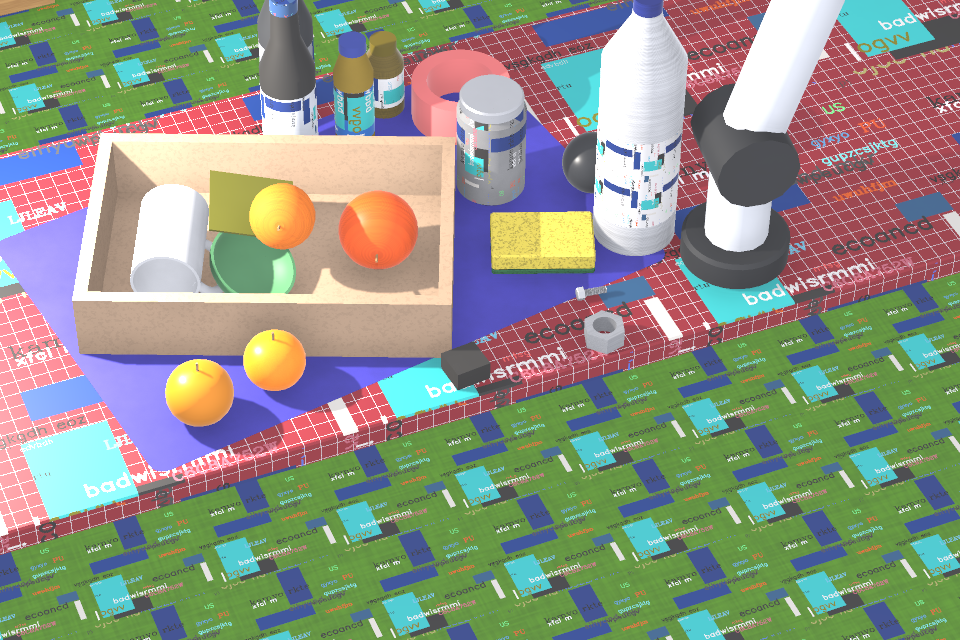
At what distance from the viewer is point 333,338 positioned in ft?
8.77

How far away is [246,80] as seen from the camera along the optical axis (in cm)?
399.6

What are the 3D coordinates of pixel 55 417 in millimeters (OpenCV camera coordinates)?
(-423, 97, 2627)

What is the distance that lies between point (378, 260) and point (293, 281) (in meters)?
0.09

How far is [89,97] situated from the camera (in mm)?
3964

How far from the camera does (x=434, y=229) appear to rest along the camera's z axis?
282.7 centimetres

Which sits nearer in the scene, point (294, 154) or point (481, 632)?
point (294, 154)

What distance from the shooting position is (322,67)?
402.0cm

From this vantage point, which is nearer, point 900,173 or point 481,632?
point 900,173

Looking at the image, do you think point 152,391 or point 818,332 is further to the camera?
point 818,332

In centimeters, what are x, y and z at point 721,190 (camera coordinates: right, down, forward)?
(24.5, -13.1, 267.0)

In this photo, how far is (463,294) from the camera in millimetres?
2759

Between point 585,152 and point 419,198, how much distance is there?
188 millimetres

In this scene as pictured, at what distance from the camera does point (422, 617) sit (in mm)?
3249

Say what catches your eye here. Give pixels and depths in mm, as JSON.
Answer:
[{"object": "bottle", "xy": [386, 74], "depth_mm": 2919}, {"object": "mug", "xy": [171, 242], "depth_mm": 2682}]

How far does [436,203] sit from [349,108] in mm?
143

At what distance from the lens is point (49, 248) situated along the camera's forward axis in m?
2.81

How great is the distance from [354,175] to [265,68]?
0.15m
